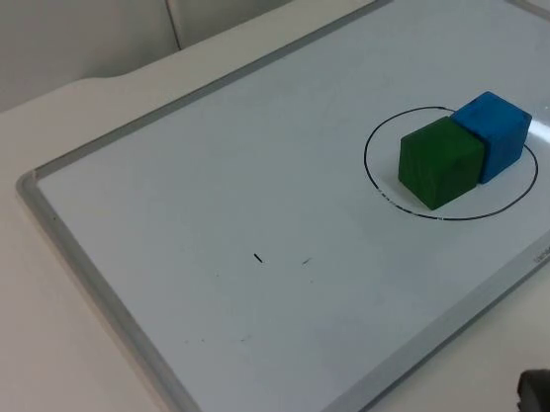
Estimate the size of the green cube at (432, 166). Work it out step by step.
Physical span ≈ 7.3 cm
Edges: (403, 182), (480, 140)
Apparent span = √((480 − 403)² + (182 − 140)²) = 88 px
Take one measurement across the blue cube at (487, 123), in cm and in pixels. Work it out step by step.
Physical span ≈ 6.5 cm
Edges: (473, 101), (513, 161)
Apparent span = √((513 − 473)² + (161 − 101)²) = 72 px
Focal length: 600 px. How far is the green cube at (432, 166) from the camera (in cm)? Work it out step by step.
Distance from the camera = focal length × physical span / apparent span = 600 × 7.3 / 88 = 49.8 cm
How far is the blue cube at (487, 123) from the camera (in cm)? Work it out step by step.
Distance from the camera = focal length × physical span / apparent span = 600 × 6.5 / 72 = 54.2 cm
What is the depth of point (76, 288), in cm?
49.8
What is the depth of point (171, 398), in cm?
42.6
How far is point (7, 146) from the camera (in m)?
0.633
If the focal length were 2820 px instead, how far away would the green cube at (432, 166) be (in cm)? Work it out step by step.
Distance from the camera = focal length × physical span / apparent span = 2820 × 7.3 / 88 = 233.9 cm
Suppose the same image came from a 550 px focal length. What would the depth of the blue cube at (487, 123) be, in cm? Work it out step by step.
Distance from the camera = focal length × physical span / apparent span = 550 × 6.5 / 72 = 49.7 cm
